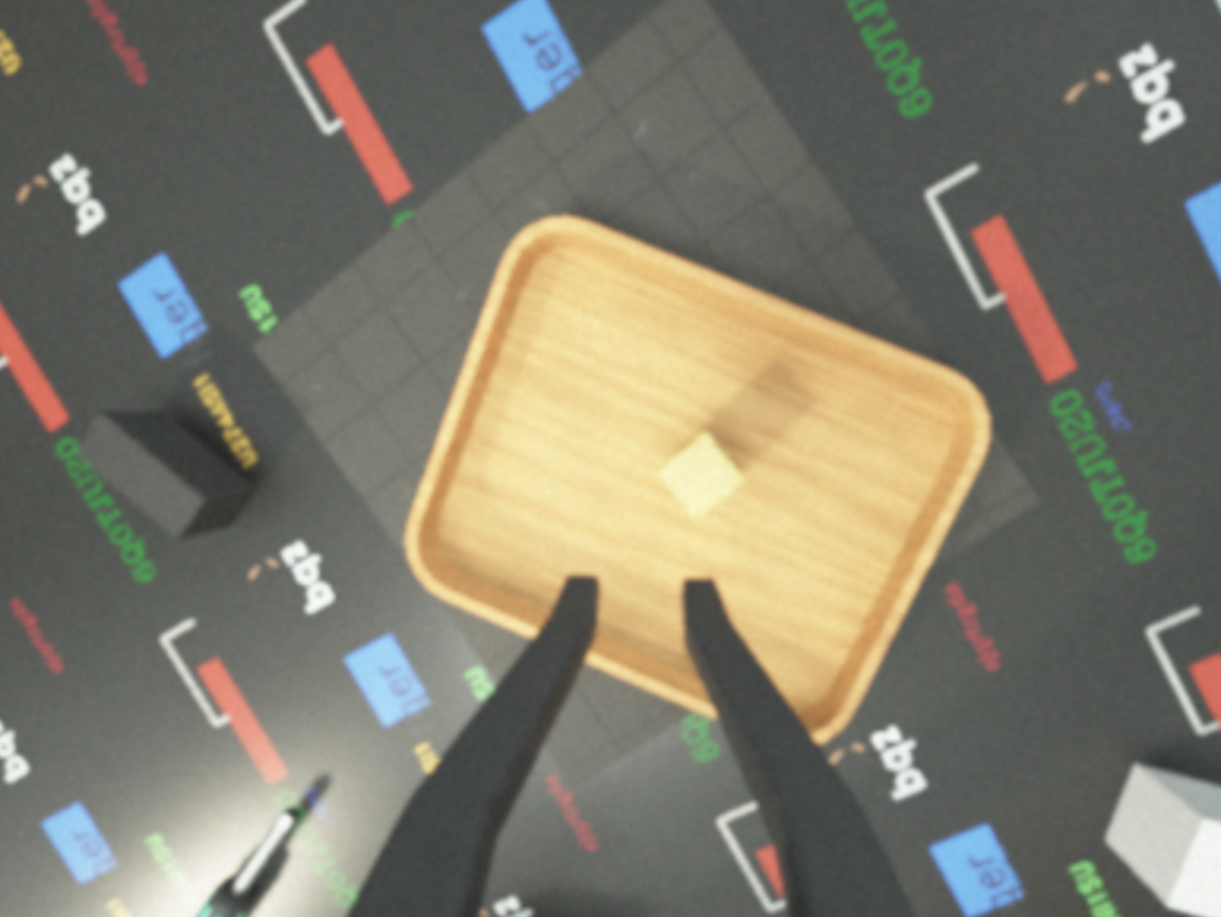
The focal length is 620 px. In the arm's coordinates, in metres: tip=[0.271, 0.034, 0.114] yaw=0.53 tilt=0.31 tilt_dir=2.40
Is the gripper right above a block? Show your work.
Block: at (700, 475)
Going straight down, the gripper lands at: (670, 506)
Offset right in the picture ≈ 0.016 m
Offset up in the picture ≈ 0.020 m
Picture right, in the arm's axes = (cos(yaw), sin(yaw)) = (cos(0.53), sin(0.53)) = (0.863, 0.506)
Picture up, in the arm's axes = (-sin(yaw), cos(yaw)) = (-0.506, 0.863)
Move = offset right × picture right + offset up × picture up = 0.016 × (0.863, 0.506) + 0.020 × (-0.506, 0.863) = (0.004, 0.025) m
Goal = tip + move = (0.271, 0.034) + (0.004, 0.025) = (0.275, 0.059) m
Length of the move = √(0.004² + 0.025²) = 0.025 m
Lined up (within 0.02 m)? 0.025 ≥ 0.02, so no
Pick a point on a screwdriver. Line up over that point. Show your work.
Screwdriver: at (226, 905)
Going straight down, the gripper lands at: (670, 506)
Offset right in the picture ≈ -0.252 m
Offset up in the picture ≈ -0.244 m
Picture right, in the arm's axes = (cos(yaw), sin(yaw)) = (cos(0.53), sin(0.53)) = (0.863, 0.506)
Picture up, in the arm's axes = (-sin(yaw), cos(yaw)) = (-0.506, 0.863)
Move = offset right × picture right + offset up × picture up = -0.252 × (0.863, 0.506) + (-0.244) × (-0.506, 0.863) = (-0.094, -0.338) m
Goal = tip + move = (0.271, 0.034) + (-0.094, -0.338) = (0.177, -0.304) m
Length of the move = √((-0.094)² + (-0.338)²) = 0.351 m
Lined up before moving (within 0.02 m)? 0.351 ≥ 0.02, so no
